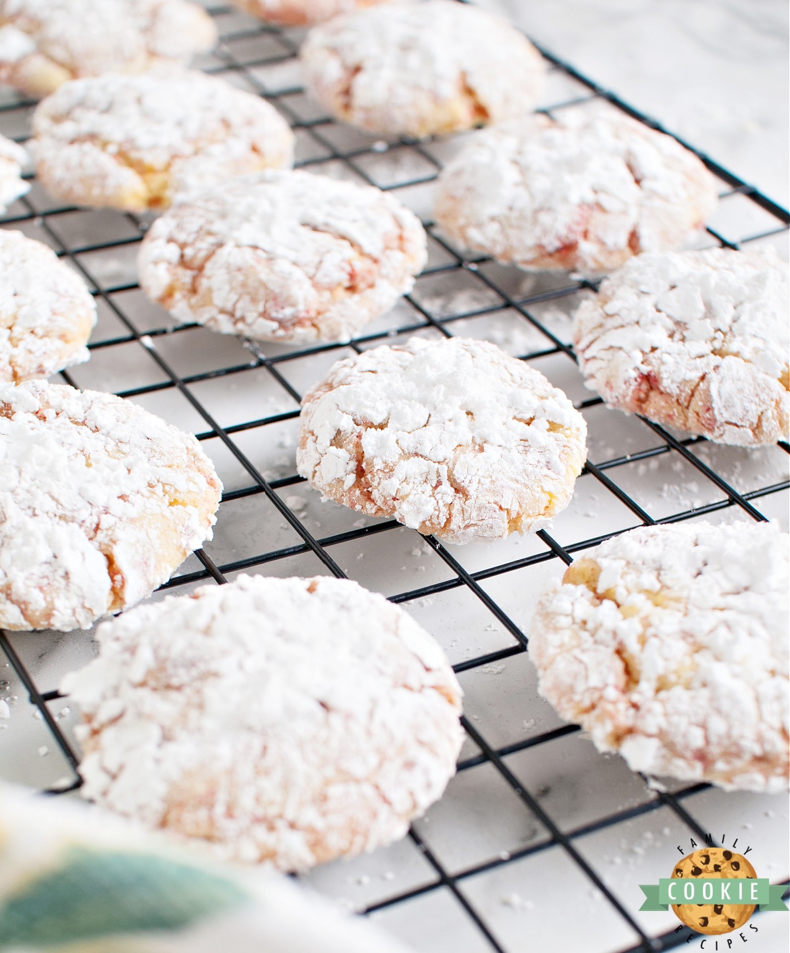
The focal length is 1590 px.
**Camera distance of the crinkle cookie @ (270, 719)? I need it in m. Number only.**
0.258

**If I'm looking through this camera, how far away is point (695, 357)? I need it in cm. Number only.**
34.5

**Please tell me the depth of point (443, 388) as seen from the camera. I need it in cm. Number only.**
32.7

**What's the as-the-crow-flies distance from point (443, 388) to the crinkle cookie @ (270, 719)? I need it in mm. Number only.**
95

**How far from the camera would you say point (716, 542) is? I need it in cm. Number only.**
29.5

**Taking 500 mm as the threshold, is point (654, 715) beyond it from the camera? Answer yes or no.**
no

